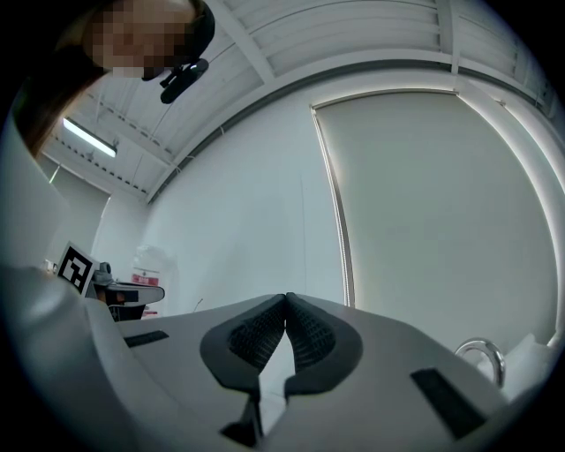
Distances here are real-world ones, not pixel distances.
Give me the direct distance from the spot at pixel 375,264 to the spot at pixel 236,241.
It's about 586 millimeters.
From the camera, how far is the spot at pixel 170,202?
1478 millimeters, roughly.
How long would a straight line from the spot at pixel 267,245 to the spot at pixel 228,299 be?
Approximately 270 millimeters.
